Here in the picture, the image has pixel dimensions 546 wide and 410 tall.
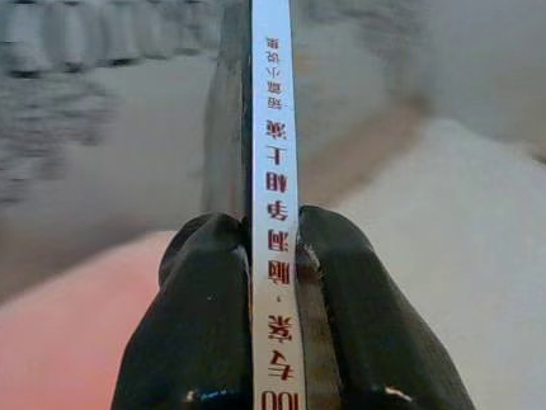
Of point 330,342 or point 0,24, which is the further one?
point 0,24

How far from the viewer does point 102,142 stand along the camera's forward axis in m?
0.445

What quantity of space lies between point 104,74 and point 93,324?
23.9 cm

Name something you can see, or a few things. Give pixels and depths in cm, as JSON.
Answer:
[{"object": "thin book", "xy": [258, 76], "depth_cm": 9.8}]

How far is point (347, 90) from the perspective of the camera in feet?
2.829

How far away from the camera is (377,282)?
0.073 metres

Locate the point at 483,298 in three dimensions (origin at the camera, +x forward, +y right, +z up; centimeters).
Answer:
(58.0, 22.5, -10.1)

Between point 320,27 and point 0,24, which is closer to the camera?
point 0,24

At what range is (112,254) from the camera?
386mm

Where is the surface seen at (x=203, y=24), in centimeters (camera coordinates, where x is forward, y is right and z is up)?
(54.9, -7.5, 19.6)

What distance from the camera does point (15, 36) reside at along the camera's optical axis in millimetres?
369

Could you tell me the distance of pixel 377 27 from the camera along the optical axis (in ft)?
3.094

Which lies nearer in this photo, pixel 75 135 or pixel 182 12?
pixel 75 135

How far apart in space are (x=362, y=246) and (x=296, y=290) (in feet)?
0.041

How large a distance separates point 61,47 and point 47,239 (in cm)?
15.8

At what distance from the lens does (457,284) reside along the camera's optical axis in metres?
0.604

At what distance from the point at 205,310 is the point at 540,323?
22.21 inches

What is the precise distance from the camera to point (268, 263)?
0.084m
